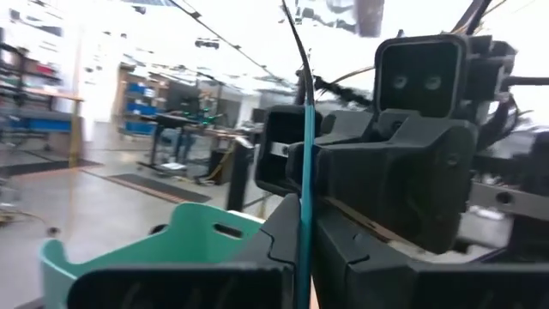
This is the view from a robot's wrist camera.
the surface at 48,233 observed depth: 2.1m
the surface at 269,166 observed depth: 0.2m
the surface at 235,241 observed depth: 0.5m
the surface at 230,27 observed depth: 4.7m
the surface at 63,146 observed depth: 4.2m
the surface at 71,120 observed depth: 4.0m
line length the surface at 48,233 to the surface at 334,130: 2.8m
